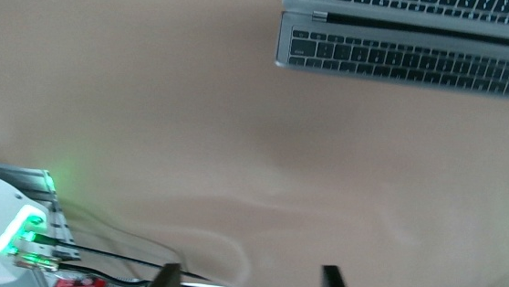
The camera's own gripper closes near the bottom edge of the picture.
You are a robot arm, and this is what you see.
Your fingertips get to the laptop near (448,5) if you move the hand 187 mm to the right, 187 mm up and 209 mm forward.
